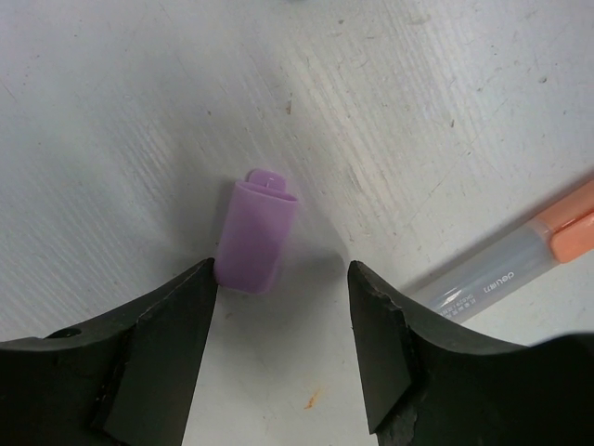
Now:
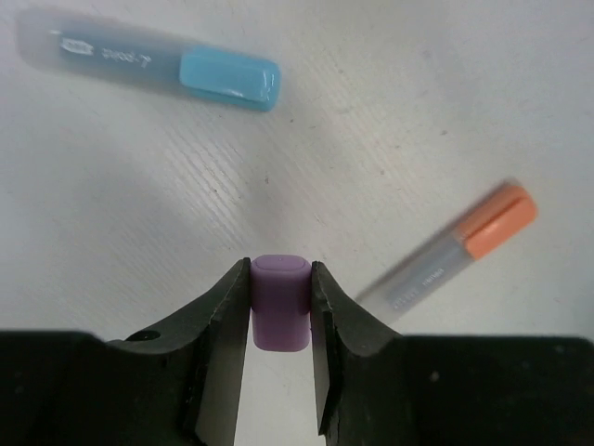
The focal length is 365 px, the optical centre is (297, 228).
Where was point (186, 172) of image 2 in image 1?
[168, 75]
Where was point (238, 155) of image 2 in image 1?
[252, 61]
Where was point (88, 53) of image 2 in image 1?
out of view
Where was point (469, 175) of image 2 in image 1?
[562, 147]
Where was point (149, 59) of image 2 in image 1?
out of view
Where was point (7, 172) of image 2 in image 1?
out of view
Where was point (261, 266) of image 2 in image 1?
moved
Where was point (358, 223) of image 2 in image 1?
[406, 194]
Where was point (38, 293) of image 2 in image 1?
out of view
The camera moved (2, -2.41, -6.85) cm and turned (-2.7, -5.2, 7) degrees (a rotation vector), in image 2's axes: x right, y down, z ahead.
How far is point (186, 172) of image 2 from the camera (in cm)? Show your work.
Match in image 1: (168, 75)
Lens distortion: small
Without the rotation = (168, 75) rotated by (2.7, 5.2, -7) degrees = (184, 74)
Disparity in y = 74 - 172 = -98 px
Pixels from centre = 74 - 228 = -154 px
Depth = (focal length * move down - pixels from centre * move ahead) / disparity = (365 * (-2.41) - (-154) * (-6.85)) / (-98) = (-879.65 - 1054.9) / (-98) = -1934.55 / (-98) = 19.7 cm
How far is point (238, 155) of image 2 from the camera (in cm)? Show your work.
Match in image 1: (252, 61)
Lens distortion: small
Without the rotation = (252, 61) rotated by (2.7, 5.2, -7) degrees = (263, 46)
Disparity in y = 46 - 155 = -109 px
Pixels from centre = 46 - 228 = -182 px
Depth = (focal length * move down - pixels from centre * move ahead) / disparity = (365 * (-2.41) - (-182) * (-6.85)) / (-109) = (-879.65 - 1246.7) / (-109) = -2126.35 / (-109) = 19.5 cm
